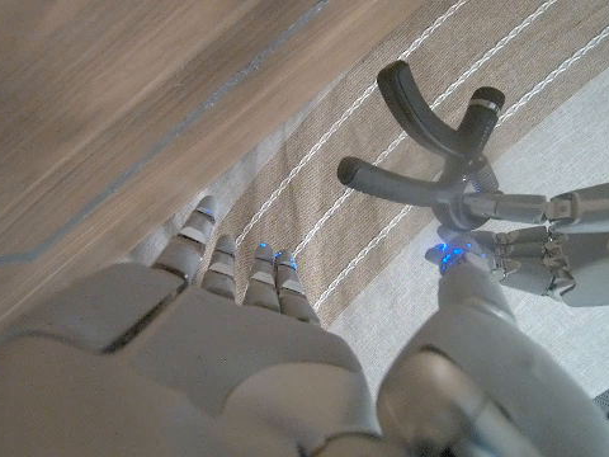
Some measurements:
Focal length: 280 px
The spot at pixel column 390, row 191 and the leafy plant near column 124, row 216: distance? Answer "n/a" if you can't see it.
n/a
Which is at a greater distance from the camera, the exerciser or the spot at pixel column 169, row 118? Answer "n/a" if you can't see it.
the spot at pixel column 169, row 118
